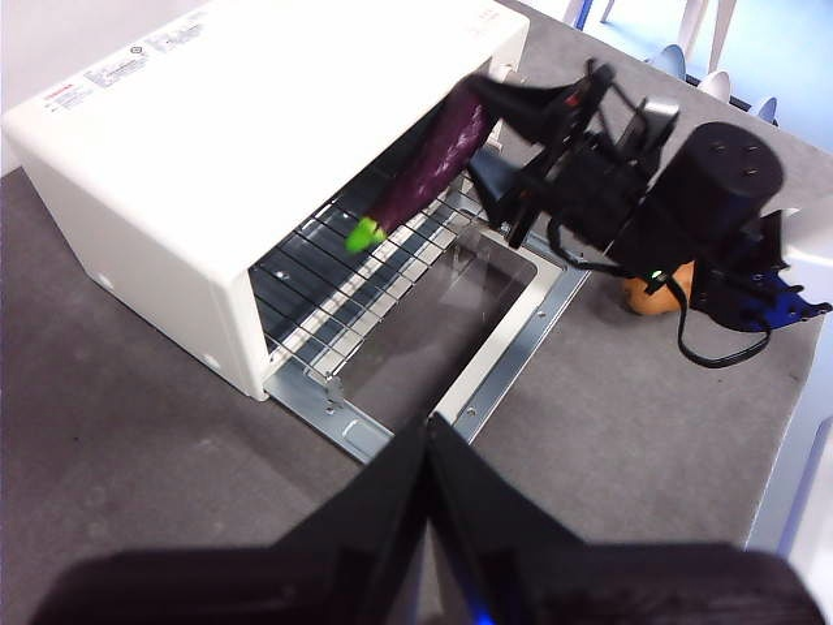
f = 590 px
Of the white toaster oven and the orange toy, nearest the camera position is the white toaster oven.
